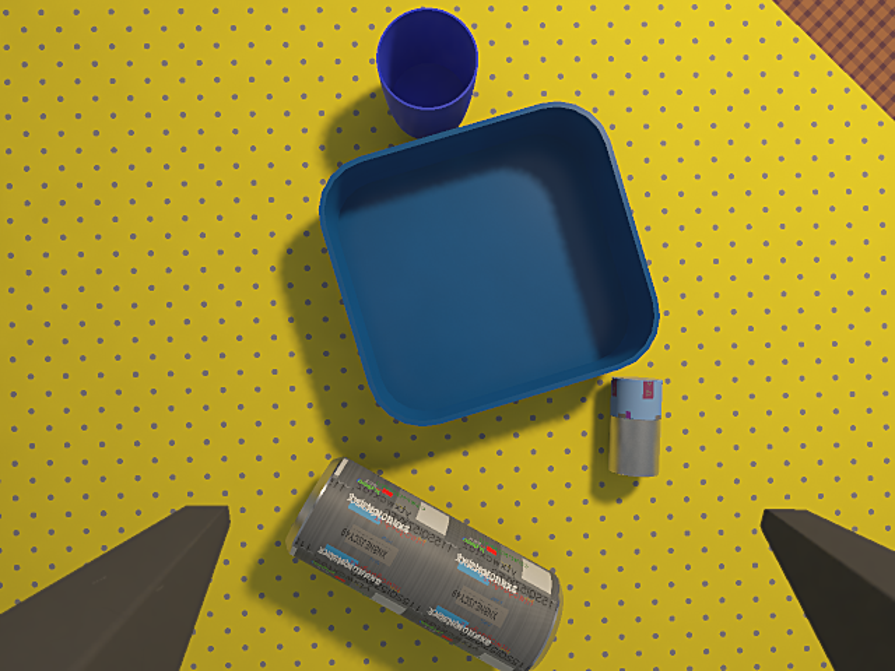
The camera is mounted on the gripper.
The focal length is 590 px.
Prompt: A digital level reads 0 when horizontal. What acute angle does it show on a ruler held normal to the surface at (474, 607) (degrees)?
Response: 85 deg

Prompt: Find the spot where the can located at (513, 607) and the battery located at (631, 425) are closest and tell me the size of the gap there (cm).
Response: 6 cm

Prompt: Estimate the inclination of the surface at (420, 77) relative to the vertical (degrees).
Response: 90 deg

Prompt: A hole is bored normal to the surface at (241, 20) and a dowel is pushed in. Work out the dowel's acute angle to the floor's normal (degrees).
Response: 0 deg

